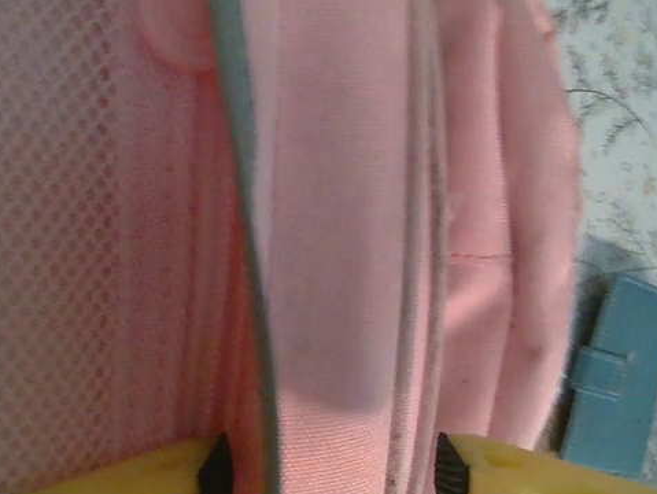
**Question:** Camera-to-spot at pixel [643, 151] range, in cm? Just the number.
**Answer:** 31.2

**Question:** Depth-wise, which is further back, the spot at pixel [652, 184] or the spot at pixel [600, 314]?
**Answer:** spot at pixel [652, 184]

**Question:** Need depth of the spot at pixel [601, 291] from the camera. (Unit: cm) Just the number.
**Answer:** 29.3

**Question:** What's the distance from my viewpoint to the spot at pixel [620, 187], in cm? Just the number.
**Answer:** 29.9

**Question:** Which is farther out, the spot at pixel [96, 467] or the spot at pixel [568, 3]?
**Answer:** spot at pixel [568, 3]

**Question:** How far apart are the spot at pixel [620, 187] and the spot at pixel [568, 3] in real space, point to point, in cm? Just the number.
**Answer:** 10.5

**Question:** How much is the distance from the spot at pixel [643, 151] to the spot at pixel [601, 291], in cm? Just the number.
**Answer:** 8.9

